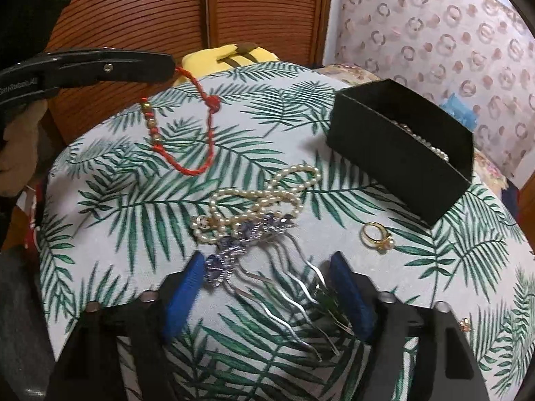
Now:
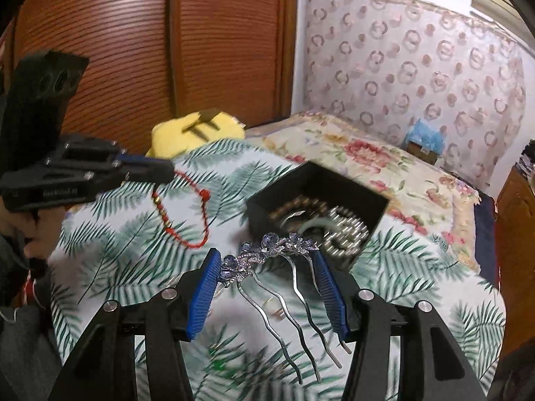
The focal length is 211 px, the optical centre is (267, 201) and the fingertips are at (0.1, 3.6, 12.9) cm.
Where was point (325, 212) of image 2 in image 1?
[410, 133]
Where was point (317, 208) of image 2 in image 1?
[400, 128]
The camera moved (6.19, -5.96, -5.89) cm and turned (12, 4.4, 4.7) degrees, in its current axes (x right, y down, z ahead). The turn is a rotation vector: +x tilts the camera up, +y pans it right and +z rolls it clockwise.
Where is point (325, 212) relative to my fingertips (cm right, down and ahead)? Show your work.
Match in image 1: (410, 133)
Lens distortion: too large to triangulate
Estimated depth ≈ 26.6 cm
Right of the camera ≈ 7.6 cm
Down from the camera ≈ 1.4 cm
From the fingertips = (right, down, depth) - fingertips = (7.6, 1.4, 26.6) - (0.1, 3.6, 12.9) = (7.5, -2.2, 13.7) cm
Between the fingers? no
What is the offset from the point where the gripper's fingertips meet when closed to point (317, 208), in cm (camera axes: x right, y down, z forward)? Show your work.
Match in image 1: (400, 128)
Lens distortion: too large to triangulate
Estimated depth ≈ 27.5 cm
Right of the camera = (x - centre x) · depth / focal length = (317 - 267) · 27.5 / 211 = 6.5 cm
Down from the camera = (y - centre y) · depth / focal length = (208 - 201) · 27.5 / 211 = 0.9 cm
From the fingertips = (right, down, depth) - fingertips = (6.5, 0.9, 27.5) - (0.1, 3.6, 12.9) = (6.4, -2.7, 14.6) cm
Between the fingers? no
